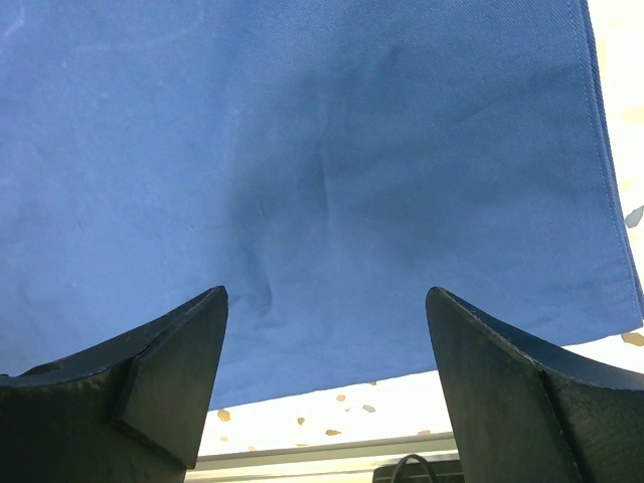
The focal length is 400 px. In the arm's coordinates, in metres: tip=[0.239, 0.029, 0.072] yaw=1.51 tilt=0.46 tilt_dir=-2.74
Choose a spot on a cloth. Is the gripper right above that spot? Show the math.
Cloth: at (329, 160)
Spot straight below the gripper: (351, 232)
Offset right in the picture ≈ -0.010 m
Offset up in the picture ≈ 0.036 m
Picture right, in the arm's axes = (cos(yaw), sin(yaw)) = (cos(1.51), sin(1.51)) = (0.061, 0.998)
Picture up, in the arm's axes = (-sin(yaw), cos(yaw)) = (-0.998, 0.061)
Move = offset right × picture right + offset up × picture up = -0.010 × (0.061, 0.998) + 0.036 × (-0.998, 0.061) = (-0.037, -0.008) m
Target = tip + move = (0.239, 0.029) + (-0.037, -0.008) = (0.202, 0.021) m
Distance to move = √((-0.037)² + (-0.008)²) = 0.038 m
Lined up (within 0.02 m)? 0.038 ≥ 0.02, so no
